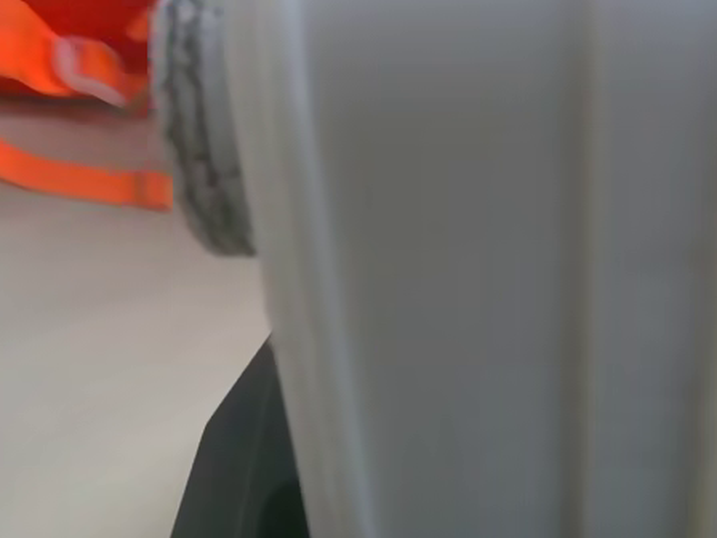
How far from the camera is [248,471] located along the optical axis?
6.3cm

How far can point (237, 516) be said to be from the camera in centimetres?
6.0

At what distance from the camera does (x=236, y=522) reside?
2.36 inches

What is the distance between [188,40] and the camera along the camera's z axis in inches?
2.32

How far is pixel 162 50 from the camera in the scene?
60 mm
